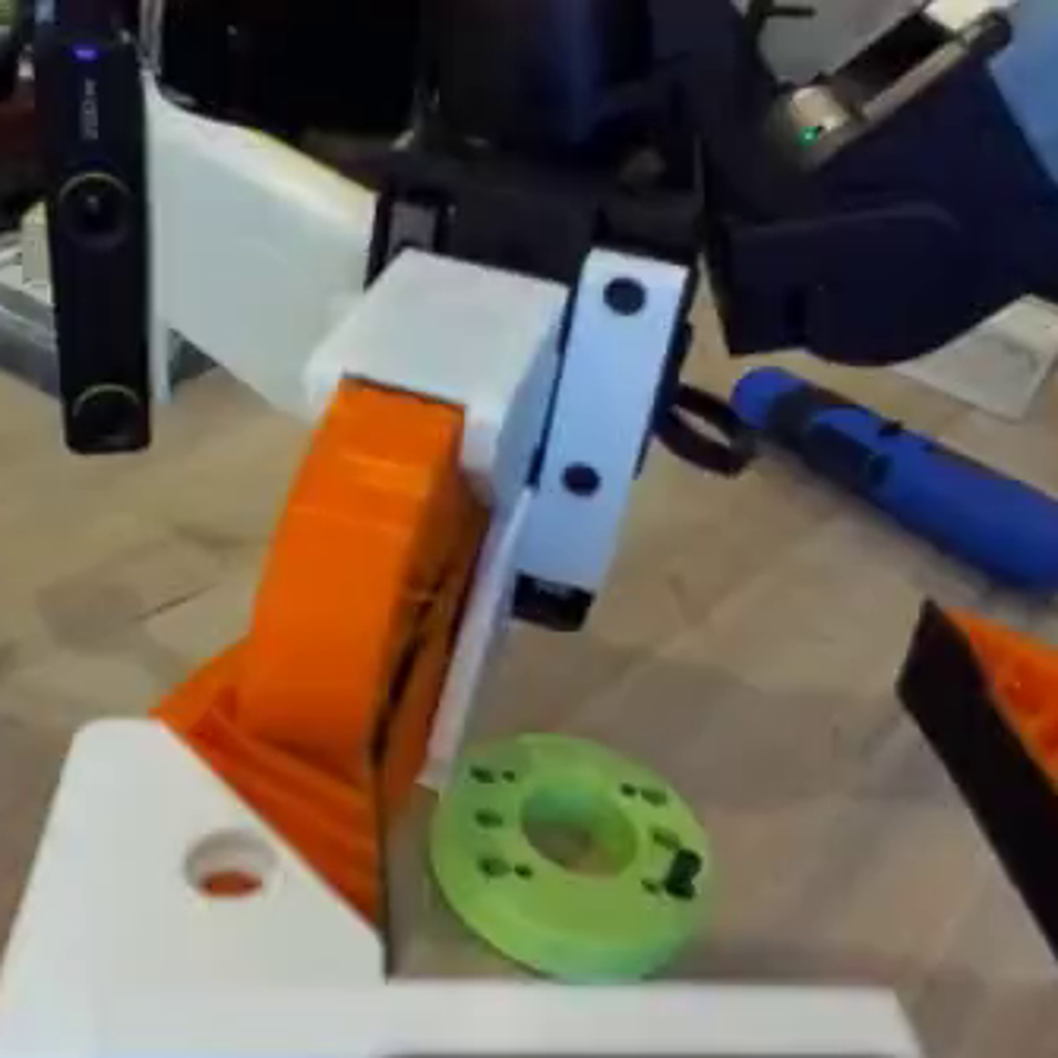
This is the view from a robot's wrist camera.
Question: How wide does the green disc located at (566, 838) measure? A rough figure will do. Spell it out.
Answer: eighty-two millimetres

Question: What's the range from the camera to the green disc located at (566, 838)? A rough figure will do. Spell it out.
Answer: three hundred sixty-six millimetres

